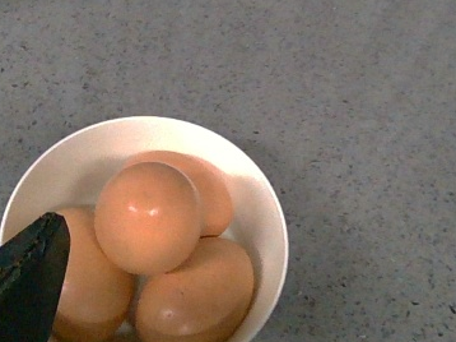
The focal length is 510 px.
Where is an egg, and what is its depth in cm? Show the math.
Location: (149, 215)
Endpoints: (135, 165), (159, 272)
Size in pixels = sqrt((159 - 135)^2 + (272 - 165)^2) = 110 px
Physical size ≈ 4.1 cm
Distance from the camera = focal length * physical size / size in pixels = 510 * 4.1 / 110 = 19.0 cm
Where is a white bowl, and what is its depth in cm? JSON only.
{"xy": [73, 170], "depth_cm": 23.3}
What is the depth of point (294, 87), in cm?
34.4
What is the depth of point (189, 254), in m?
0.20
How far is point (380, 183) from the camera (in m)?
0.31
